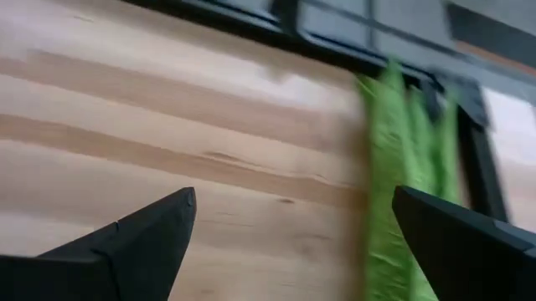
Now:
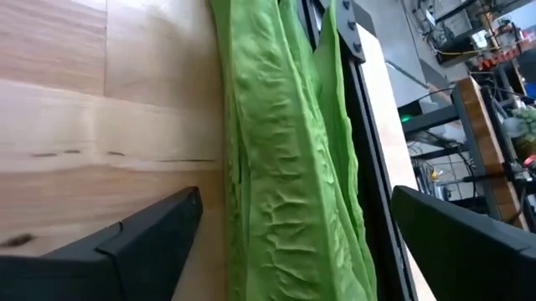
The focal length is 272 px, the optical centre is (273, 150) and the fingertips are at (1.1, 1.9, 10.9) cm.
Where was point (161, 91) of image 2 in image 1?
[336, 148]
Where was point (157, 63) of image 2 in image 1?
[336, 134]
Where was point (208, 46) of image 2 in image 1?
[362, 125]
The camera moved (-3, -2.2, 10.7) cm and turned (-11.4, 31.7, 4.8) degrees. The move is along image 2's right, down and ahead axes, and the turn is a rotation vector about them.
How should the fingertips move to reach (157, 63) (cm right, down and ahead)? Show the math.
In image 1: (336, 134)
Lens distortion: small, but the point shifts too little to triangulate reliably
Depth by eye ≈ 10.5 cm
Right of the camera = (x − centre x) × depth / focal length = (157 − 273) × 10.5 / 272 = -4.5 cm
Down from the camera = (y − centre y) × depth / focal length = (63 − 150) × 10.5 / 272 = -3.4 cm
Offset = (right, down, depth) − fingertips = (-4.5, -3.4, 10.5) − (1.1, 1.9, 10.9) = (-5.6, -5.3, -0.4) cm
Between the fingers? no
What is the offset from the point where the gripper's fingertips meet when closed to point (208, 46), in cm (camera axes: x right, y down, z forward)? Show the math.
In image 1: (362, 125)
Lens distortion: small, but the point shifts too little to triangulate reliably
Depth by eye ≈ 12.5 cm
Right of the camera = (x − centre x) × depth / focal length = (208 − 273) × 12.5 / 272 = -3.0 cm
Down from the camera = (y − centre y) × depth / focal length = (46 − 150) × 12.5 / 272 = -4.8 cm
Offset = (right, down, depth) − fingertips = (-3.0, -4.8, 12.5) − (1.1, 1.9, 10.9) = (-4.1, -6.7, 1.6) cm
Between the fingers? no
